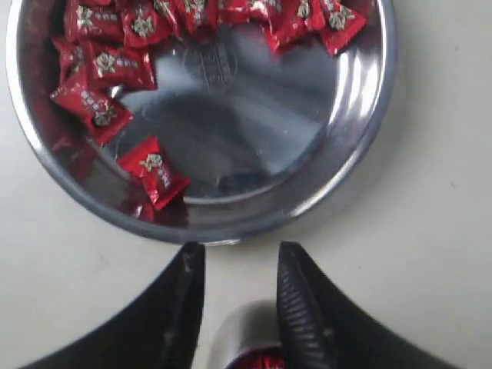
to point at the steel bowl at [267, 130] how must the gripper move in left right and up down
1.8 centimeters right; 0.6 centimeters up
pointing line of jaws within 2.8 centimeters of the red candy at [146, 163]
Options: Yes | No
No
How far ahead of the fingertips, in the direction they point, is the steel bowl at [267, 130]?
Options: 15.2 centimeters | 10.2 centimeters
15.2 centimeters
Work out how far the red candy at [146, 163] is from the camera's viewpoint.
Options: 5.3 centimeters | 8.9 centimeters | 14.7 centimeters | 24.5 centimeters
24.5 centimeters
